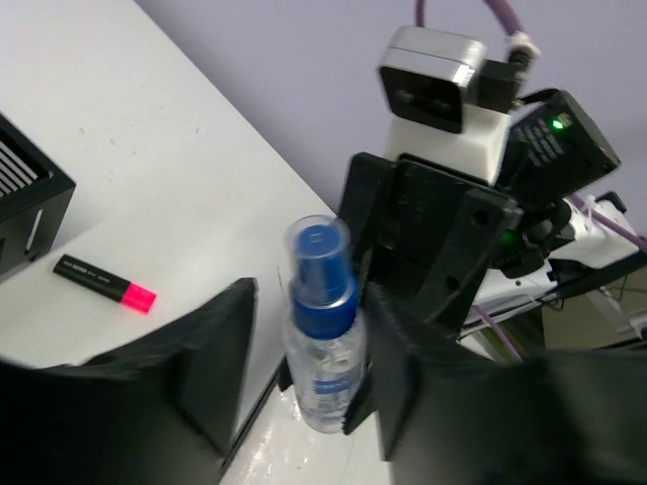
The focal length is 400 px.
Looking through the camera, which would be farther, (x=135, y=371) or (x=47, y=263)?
(x=47, y=263)

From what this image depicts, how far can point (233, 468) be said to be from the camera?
16.92 inches

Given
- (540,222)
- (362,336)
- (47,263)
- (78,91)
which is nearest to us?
(362,336)

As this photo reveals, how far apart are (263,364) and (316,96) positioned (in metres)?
0.478

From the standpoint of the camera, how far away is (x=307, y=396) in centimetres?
16.5

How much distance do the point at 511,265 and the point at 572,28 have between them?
16.83 inches

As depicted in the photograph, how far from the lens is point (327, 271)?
119mm

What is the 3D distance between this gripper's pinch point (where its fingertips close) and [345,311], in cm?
2.2

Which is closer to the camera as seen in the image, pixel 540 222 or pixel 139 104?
pixel 540 222

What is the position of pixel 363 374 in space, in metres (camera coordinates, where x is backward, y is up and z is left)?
(-0.172, -0.056, -0.017)

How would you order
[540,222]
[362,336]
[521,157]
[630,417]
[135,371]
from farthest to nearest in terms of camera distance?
[540,222] → [521,157] → [362,336] → [135,371] → [630,417]

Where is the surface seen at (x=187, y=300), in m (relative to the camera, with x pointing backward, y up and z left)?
(-0.495, -0.068, 0.170)

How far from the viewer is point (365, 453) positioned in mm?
558

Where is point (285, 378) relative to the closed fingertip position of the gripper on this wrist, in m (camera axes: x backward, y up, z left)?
(-0.042, -0.047, 0.012)

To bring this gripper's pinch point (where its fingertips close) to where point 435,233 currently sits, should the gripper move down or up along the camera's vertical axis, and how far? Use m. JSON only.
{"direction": "up", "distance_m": 0.023}

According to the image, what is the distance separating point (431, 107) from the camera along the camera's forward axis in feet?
0.590

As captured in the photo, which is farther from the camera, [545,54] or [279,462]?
[545,54]

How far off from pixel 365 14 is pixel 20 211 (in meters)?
0.555

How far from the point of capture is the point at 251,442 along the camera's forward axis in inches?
17.97

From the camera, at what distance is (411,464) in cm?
7.3

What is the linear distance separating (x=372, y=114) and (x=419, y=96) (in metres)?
0.553

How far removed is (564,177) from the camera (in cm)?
23.0

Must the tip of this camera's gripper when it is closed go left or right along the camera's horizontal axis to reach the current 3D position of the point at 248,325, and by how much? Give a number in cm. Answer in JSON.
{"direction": "left", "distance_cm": 2.0}

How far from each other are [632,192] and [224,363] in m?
0.710

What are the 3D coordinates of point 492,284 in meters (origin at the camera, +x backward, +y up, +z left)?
(-0.503, -0.049, -0.215)

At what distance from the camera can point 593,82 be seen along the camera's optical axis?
55.4 centimetres

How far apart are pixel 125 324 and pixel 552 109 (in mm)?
438
